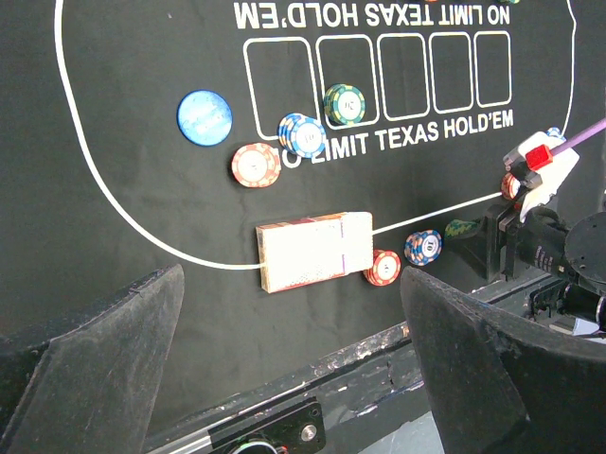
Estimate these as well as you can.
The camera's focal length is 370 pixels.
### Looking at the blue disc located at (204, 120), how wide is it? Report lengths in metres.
0.049 metres.

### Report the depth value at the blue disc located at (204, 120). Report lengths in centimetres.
33.3 centimetres.

